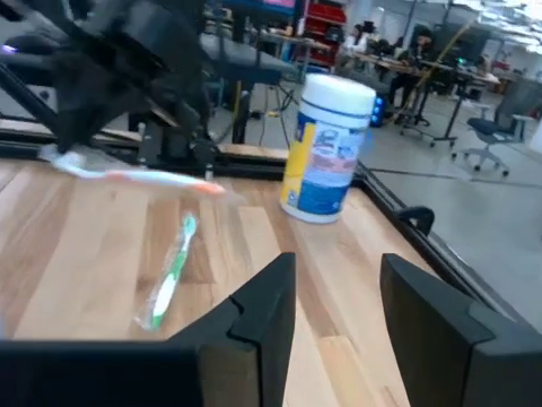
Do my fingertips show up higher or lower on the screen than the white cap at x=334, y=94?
Lower
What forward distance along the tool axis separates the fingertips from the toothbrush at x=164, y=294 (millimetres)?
226mm
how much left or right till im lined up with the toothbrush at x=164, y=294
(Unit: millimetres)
155mm left
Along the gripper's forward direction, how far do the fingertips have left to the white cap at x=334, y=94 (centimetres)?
43.1cm
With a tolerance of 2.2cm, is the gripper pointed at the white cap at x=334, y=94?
No
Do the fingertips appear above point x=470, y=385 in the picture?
Yes
